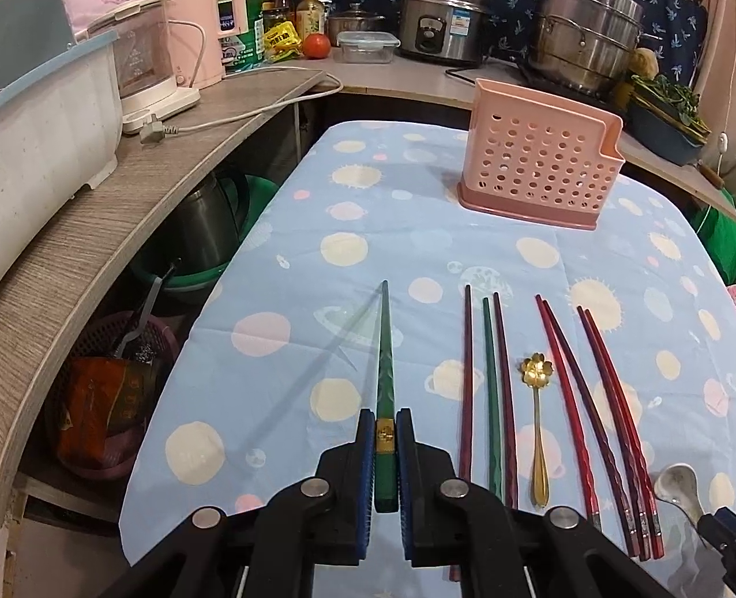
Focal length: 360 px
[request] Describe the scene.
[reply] A gripper holds a green chopstick above a table with a light blue patterned cloth. More chopsticks, a gold spoon and a silver-coloured spoon lie on the right, with a pink perforated holder behind them. Counters around the table hold a rice cooker, steel pots, food and other kitchen items.
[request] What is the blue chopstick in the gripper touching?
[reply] The chopstick in the gripper is green, not blue.
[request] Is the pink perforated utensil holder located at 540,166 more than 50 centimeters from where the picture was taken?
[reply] No.
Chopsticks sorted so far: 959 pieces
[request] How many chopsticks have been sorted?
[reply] 959 pieces
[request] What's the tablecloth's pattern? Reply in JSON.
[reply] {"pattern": "spots and planet-like shapes"}
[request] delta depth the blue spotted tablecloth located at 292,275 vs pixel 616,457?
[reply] About 11 centimeters.
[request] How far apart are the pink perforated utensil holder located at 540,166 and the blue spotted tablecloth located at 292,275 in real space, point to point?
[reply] About 28 centimeters.
